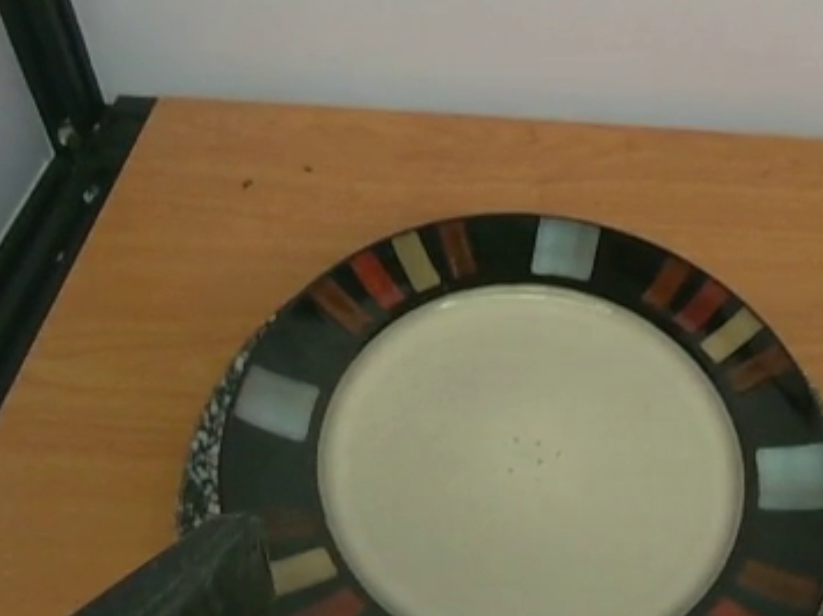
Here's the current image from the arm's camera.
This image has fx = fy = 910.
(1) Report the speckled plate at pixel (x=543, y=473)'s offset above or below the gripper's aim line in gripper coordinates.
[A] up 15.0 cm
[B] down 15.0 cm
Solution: [B] down 15.0 cm
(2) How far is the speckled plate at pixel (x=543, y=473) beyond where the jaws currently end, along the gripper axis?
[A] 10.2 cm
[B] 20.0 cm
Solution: [B] 20.0 cm
